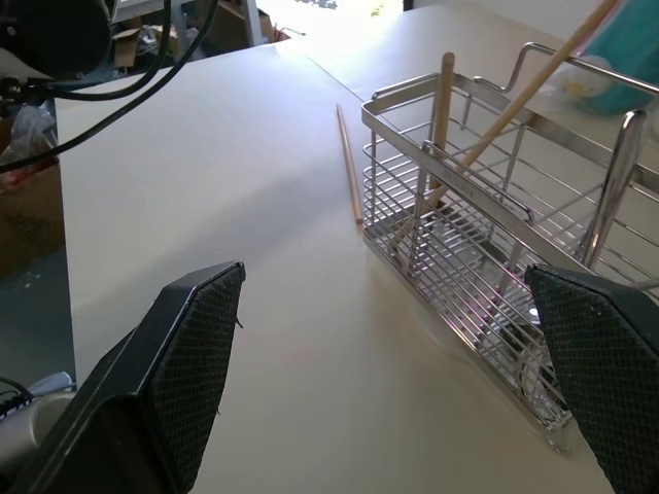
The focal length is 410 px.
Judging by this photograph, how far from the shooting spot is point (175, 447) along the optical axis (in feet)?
0.21

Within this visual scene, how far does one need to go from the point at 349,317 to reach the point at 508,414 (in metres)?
0.13

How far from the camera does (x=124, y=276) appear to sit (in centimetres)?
36.7

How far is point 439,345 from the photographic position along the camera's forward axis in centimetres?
29.9

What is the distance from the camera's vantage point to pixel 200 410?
0.07 metres

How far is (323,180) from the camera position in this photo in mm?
446

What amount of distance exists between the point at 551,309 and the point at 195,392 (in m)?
0.08

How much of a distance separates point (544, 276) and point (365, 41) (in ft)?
2.39

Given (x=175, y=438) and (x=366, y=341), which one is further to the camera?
(x=366, y=341)

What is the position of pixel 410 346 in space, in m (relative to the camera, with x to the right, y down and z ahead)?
(0.062, 0.073, 0.299)

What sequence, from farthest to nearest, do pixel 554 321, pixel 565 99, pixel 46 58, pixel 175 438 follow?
pixel 565 99 → pixel 46 58 → pixel 554 321 → pixel 175 438

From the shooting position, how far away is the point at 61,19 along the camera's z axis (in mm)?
217

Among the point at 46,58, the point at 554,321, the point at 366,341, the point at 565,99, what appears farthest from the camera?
the point at 565,99

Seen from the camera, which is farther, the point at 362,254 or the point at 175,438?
the point at 362,254

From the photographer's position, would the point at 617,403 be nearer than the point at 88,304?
Yes

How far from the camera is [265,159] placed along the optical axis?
1.584 feet

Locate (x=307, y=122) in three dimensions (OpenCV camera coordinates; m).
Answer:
(-0.024, -0.166, 0.538)

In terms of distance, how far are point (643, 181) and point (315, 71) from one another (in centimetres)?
53.9

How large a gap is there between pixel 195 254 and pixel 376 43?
0.54 m

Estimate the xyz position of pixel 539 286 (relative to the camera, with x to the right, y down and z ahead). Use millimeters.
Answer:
(50, 9, 96)

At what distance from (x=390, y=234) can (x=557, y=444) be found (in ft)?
0.64

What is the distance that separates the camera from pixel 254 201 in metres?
0.43

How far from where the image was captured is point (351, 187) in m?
0.43
